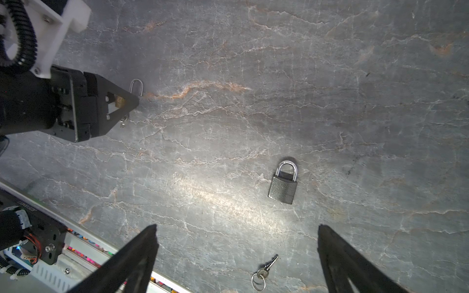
the shut grey padlock left/right from fingers ... 2.4 inches right
the shut grey padlock along-axis offset from the fingertips ... 3.9 inches
